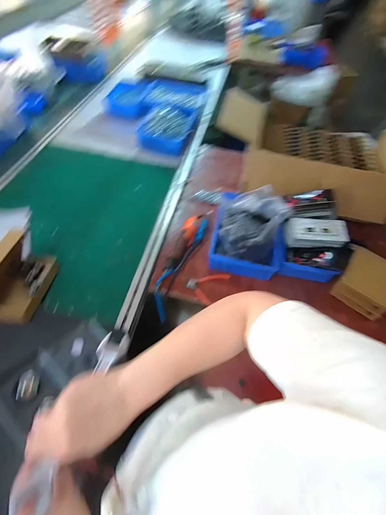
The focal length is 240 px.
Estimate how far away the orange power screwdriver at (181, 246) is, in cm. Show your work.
Edge pixels: (196, 215), (171, 268)
True size across the view ≈ 19.6 cm
Apparent size = √((196 − 171)² + (268 − 215)²) = 59 px
Distance = focal length × true size / apparent size = 240 × 19.6 / 59 = 79.7 cm
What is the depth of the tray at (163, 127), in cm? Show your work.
Edge pixels: (140, 121), (190, 135)
True size across the view ≈ 23.8 cm
Apparent size = √((190 − 140)² + (135 − 121)²) = 52 px
Distance = focal length × true size / apparent size = 240 × 23.8 / 52 = 109.8 cm
